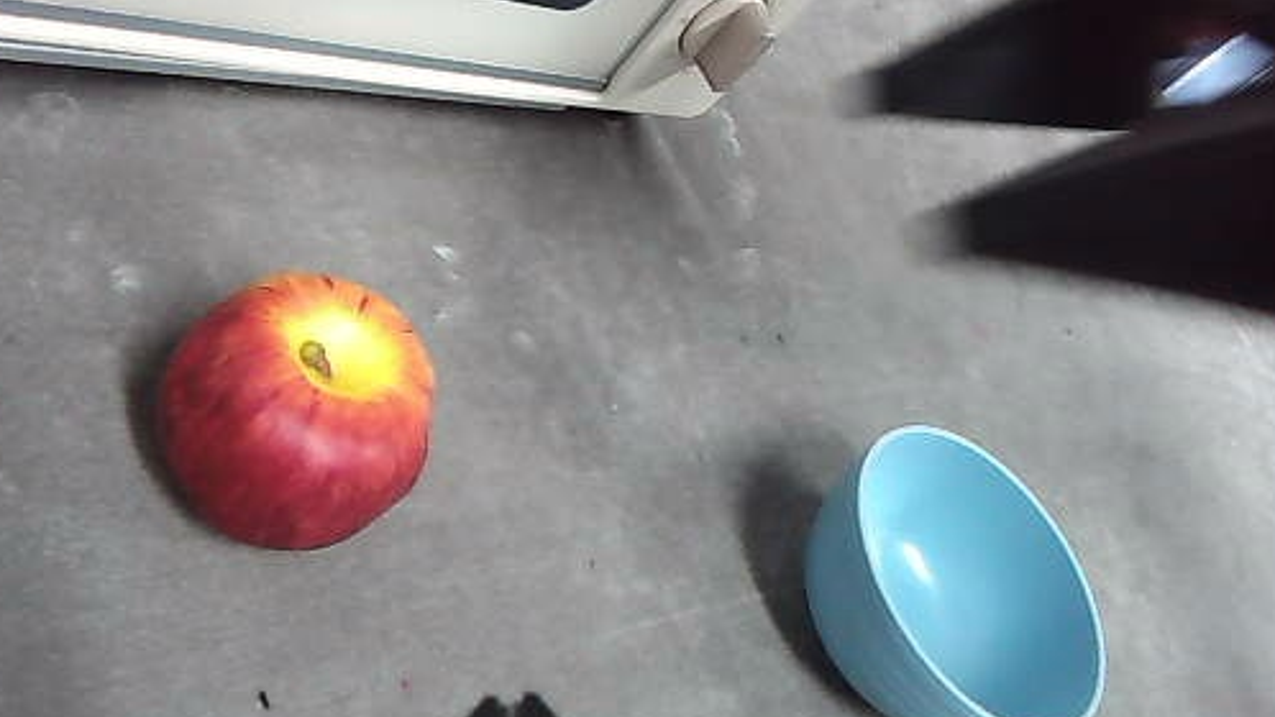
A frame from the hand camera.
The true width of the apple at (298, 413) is 7.8cm.
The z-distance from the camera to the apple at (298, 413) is 29.4cm.
